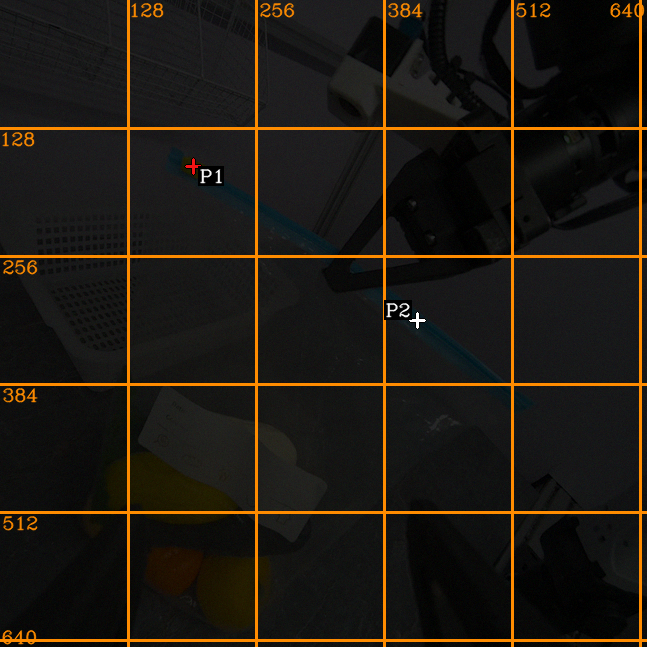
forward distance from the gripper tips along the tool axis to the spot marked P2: 13.9 centimetres.
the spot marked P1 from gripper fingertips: 18.8 centimetres.
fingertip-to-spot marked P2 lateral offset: 9.4 centimetres to the right.
